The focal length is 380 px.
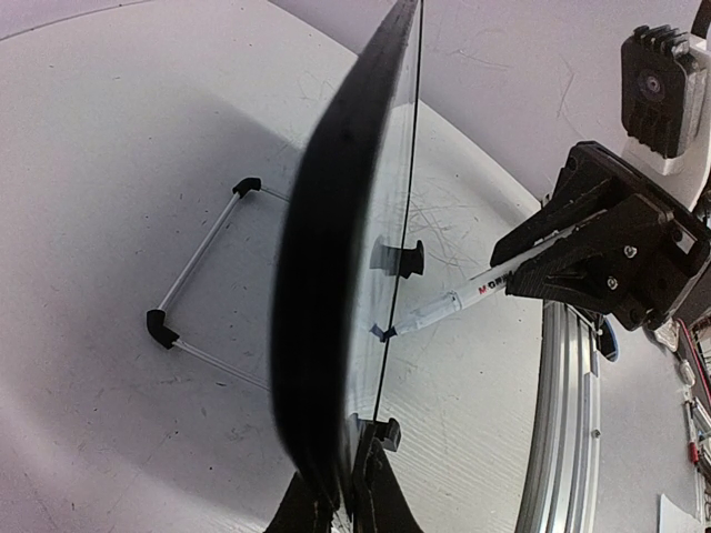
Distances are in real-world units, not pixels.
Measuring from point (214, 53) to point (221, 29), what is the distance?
0.088m

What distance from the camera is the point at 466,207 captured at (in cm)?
48.1

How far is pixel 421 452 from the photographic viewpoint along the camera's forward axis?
0.816 feet

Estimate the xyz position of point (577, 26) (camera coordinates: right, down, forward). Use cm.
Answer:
(38.4, -38.8, 46.4)

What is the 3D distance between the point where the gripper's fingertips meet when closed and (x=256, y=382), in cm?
14.3

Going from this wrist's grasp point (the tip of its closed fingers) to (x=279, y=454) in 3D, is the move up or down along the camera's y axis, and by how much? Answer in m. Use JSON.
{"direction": "down", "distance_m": 0.065}

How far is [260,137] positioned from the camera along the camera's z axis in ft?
1.181

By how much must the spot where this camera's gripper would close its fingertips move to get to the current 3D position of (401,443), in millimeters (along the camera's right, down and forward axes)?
(39, 79, 152)

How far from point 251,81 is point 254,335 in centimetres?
32.1

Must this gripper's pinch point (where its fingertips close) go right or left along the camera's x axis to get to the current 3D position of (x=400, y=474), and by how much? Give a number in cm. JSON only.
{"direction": "right", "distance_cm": 3.7}

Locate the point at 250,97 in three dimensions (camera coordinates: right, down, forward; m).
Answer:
(-0.108, -0.184, 0.393)

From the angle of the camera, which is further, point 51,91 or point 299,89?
point 299,89

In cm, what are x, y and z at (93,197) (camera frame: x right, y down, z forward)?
(-18.5, -4.6, 23.3)

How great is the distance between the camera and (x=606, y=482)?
0.315 metres

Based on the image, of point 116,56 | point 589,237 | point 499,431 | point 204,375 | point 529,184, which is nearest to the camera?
point 589,237

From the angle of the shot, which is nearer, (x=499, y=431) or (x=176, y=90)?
(x=499, y=431)

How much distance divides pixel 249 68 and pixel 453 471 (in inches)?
19.21

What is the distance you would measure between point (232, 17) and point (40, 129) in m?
0.395

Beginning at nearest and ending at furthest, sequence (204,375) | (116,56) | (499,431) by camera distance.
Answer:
1. (204,375)
2. (499,431)
3. (116,56)

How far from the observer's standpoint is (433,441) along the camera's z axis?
0.259 metres

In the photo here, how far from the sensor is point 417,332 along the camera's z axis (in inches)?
12.34

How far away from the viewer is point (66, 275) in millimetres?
194

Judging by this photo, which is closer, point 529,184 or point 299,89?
point 299,89

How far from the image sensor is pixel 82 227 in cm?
21.7

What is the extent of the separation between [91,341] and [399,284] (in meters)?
0.249

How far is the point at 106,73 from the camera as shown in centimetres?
30.6

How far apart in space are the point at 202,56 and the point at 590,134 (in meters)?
0.634
